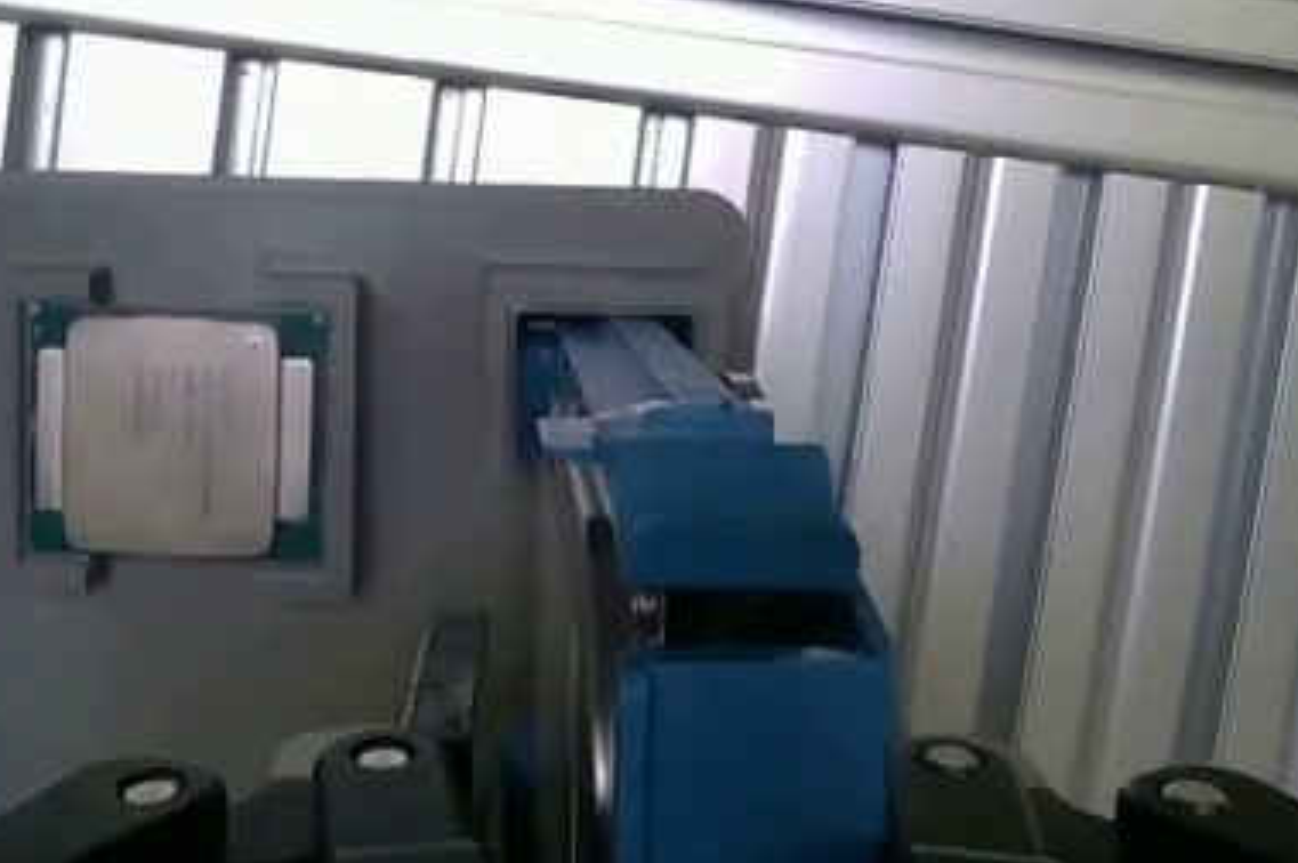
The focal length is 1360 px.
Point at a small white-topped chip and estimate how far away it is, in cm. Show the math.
Position in the image: (166, 395)
Endpoints: (171, 316), (171, 556)
Span in the image = 556 − 316 = 240 px
Real span ≈ 4.3 cm
Depth = focal length × real span ÷ span in the image = 1360 × 4.3 ÷ 240 = 24.4 cm
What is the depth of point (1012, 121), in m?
0.263
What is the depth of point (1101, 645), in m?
0.266
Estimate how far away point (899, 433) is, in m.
0.264
